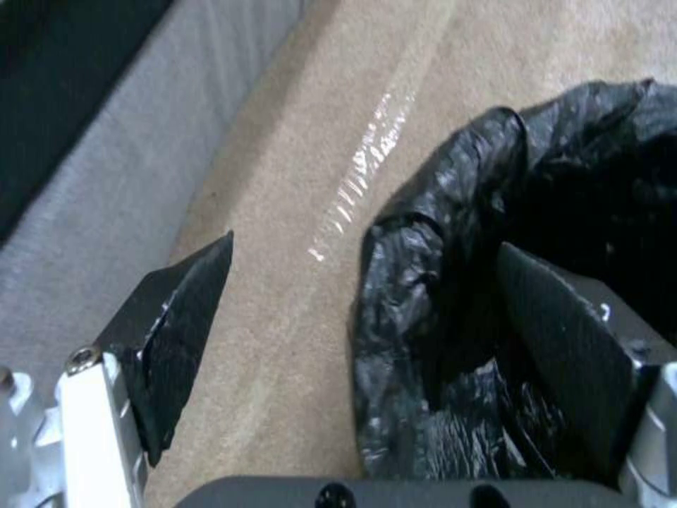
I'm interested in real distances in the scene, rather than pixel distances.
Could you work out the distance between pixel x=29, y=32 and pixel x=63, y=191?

0.084 m.

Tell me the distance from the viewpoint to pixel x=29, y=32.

0.191 m.

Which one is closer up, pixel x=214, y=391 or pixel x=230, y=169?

Pixel x=214, y=391.

